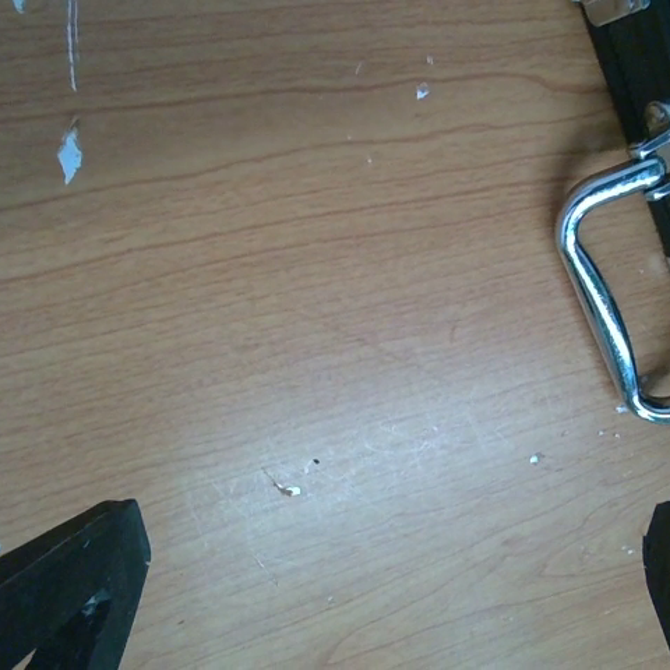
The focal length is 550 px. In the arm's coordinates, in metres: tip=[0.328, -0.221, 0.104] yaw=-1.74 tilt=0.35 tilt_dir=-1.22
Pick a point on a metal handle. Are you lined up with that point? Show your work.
Metal handle: at (641, 175)
Where the gripper would land: (312, 374)
Gap right in the picture: about 0.101 m
Gap up in the picture: about 0.063 m
Picture right, in the arm's axes = (cos(yaw), sin(yaw)) = (cos(-1.74), sin(-1.74)) = (-0.168, -0.986)
Picture up, in the arm's axes = (-sin(yaw), cos(yaw)) = (0.986, -0.168)
Move = gap right * picture right + gap up * picture up = 0.101 * (-0.168, -0.986) + 0.063 * (0.986, -0.168) = (0.045, -0.110) m
Target = tip + move = (0.328, -0.221) + (0.045, -0.110) = (0.373, -0.331) m
Distance to move = sqrt(0.045^2 + (-0.110)^2) = 0.119 m
Lined up (within 0.02 m)? 0.119 >= 0.02, so no
